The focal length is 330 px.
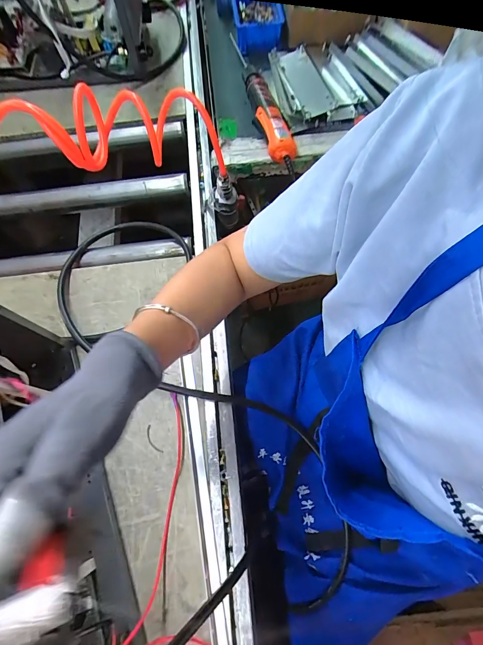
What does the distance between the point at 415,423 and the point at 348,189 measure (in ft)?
0.526

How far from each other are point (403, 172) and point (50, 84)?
87.9 cm

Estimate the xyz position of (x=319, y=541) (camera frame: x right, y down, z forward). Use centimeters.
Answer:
(12.2, 34.2, 52.2)

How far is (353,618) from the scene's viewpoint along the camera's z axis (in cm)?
48.9

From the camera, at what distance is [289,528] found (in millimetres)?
549

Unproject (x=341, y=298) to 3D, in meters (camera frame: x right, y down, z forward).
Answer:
(0.080, -0.019, 0.265)

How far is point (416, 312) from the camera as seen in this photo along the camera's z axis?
8.16 inches

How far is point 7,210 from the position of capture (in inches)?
25.95

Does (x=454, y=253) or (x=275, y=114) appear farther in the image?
(x=275, y=114)

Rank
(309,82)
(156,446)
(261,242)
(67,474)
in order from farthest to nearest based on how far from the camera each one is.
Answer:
1. (309,82)
2. (156,446)
3. (261,242)
4. (67,474)

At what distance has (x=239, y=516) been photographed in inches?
16.98

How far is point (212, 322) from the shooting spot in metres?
0.341

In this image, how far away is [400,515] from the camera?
26.1 centimetres

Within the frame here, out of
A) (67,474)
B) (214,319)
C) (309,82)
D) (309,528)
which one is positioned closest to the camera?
(67,474)

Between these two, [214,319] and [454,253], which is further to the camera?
[214,319]

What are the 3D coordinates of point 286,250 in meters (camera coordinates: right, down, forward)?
(0.039, -0.062, 0.290)

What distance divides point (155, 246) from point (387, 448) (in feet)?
1.586

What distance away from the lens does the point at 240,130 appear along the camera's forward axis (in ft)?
2.046

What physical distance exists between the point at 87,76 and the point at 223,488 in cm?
88.1

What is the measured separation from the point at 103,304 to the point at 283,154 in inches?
15.58

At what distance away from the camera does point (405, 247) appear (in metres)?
0.204

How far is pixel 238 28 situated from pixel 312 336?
2.101 feet

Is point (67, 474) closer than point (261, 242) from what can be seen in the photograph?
Yes
